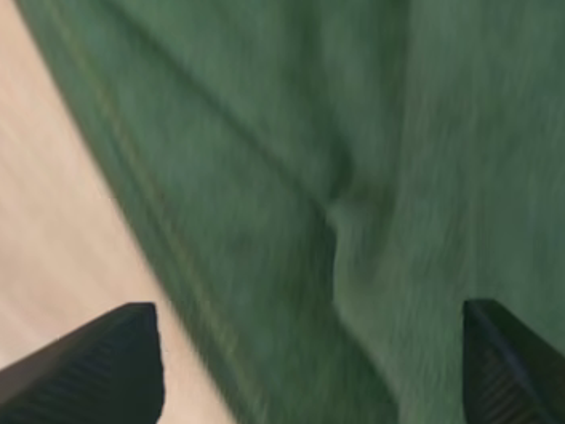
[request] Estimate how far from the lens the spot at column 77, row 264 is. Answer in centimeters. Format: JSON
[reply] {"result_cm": 22.5}
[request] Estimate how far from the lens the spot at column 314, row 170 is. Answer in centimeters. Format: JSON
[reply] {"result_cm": 23.3}
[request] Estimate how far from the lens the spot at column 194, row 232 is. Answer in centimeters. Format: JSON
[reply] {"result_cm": 22.7}
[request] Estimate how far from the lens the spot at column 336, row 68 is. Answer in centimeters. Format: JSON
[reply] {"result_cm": 23.8}
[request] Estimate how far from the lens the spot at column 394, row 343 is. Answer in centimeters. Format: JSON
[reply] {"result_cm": 22.9}
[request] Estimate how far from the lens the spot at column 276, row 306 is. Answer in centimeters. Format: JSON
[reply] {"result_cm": 22.7}
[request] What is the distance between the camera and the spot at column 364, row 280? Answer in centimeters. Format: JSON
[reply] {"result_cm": 23.0}
